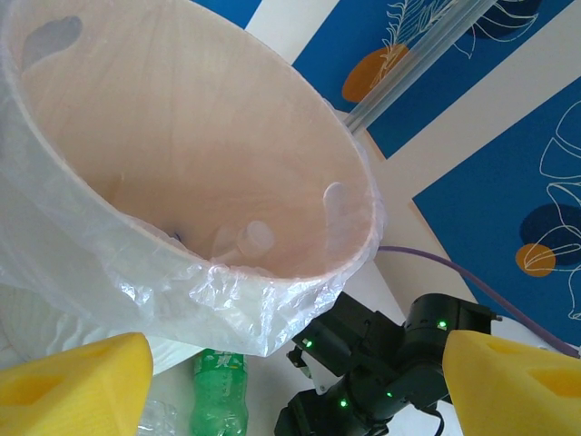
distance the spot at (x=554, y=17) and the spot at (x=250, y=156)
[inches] ~23.8 inches
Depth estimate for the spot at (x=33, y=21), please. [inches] ~7.7 inches
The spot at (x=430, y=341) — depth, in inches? ~10.7 inches
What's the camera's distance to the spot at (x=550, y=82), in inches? ~24.2 inches
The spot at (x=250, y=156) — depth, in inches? ~15.7 inches
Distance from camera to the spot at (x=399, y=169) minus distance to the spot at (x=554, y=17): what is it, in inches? ~8.2 inches
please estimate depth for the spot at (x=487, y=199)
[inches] ~27.2 inches
